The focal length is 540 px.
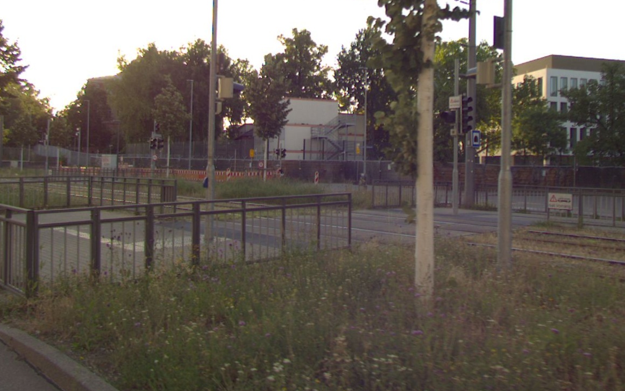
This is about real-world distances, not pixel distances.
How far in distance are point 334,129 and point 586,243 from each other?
160 feet

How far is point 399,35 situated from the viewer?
4681 millimetres

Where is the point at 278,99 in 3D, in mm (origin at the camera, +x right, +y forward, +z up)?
(-1566, 25043, 4397)

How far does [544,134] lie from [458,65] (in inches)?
1023

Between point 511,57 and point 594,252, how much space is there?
16.2 feet

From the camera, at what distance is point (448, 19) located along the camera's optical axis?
14.3ft

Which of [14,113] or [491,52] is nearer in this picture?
[14,113]

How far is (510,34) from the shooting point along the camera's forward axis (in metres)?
6.28

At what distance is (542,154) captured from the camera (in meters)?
49.3

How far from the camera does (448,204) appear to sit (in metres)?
20.1

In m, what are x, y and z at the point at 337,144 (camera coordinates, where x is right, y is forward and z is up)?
(2.81, 59.00, 5.49)

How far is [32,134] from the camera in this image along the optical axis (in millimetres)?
54546

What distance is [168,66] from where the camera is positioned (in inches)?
2729

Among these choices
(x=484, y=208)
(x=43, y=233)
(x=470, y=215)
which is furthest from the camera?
(x=484, y=208)

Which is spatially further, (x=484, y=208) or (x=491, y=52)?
(x=491, y=52)

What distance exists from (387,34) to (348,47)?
62830 mm

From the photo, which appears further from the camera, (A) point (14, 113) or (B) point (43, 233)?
(A) point (14, 113)

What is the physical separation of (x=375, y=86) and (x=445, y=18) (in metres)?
62.8

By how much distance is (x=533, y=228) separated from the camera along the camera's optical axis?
1274 centimetres

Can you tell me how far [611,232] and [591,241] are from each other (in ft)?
4.38

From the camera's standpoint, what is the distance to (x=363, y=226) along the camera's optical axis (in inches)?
509

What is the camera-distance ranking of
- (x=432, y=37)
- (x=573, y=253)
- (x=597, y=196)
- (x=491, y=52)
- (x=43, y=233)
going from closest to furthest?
1. (x=432, y=37)
2. (x=573, y=253)
3. (x=43, y=233)
4. (x=597, y=196)
5. (x=491, y=52)

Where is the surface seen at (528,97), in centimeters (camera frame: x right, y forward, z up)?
(2821, 6925, 1244)
